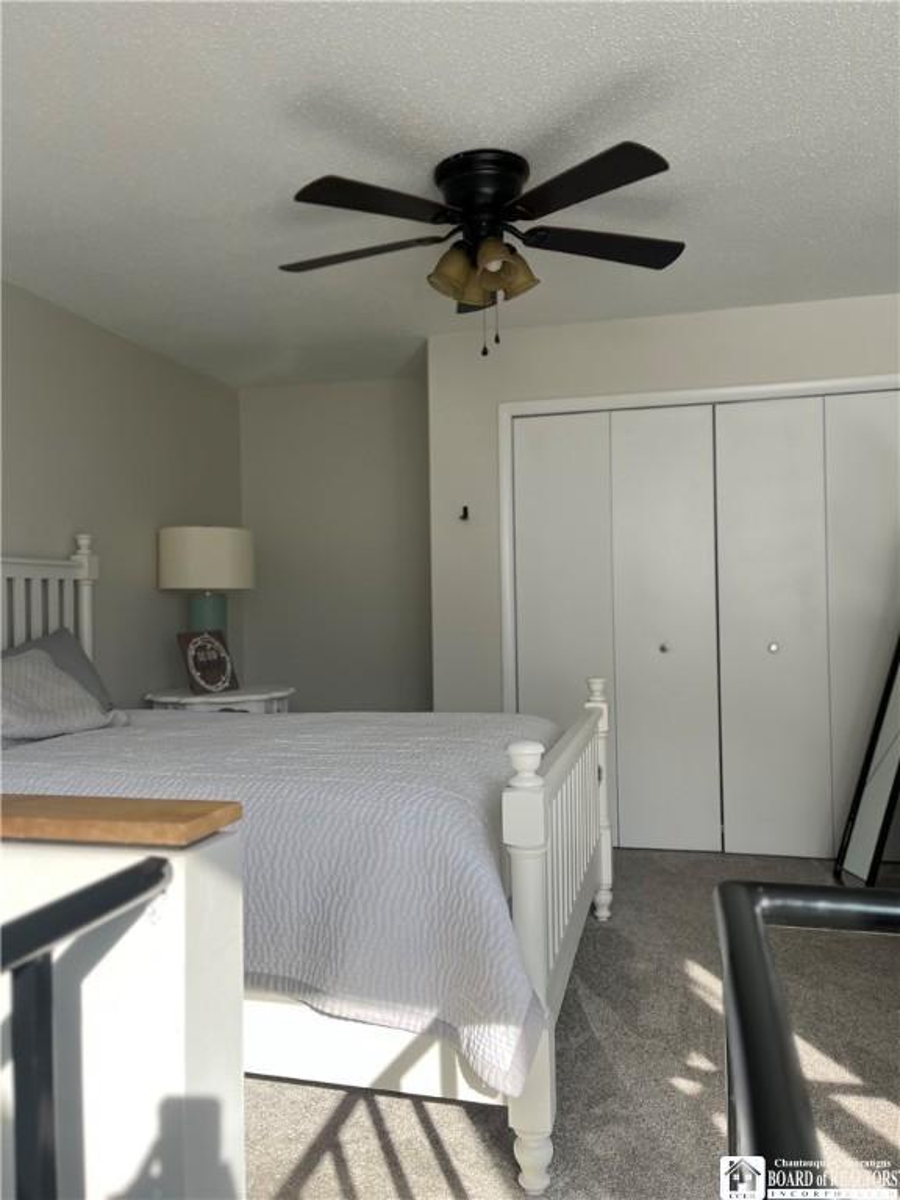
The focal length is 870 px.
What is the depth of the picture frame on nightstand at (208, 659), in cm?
406.6
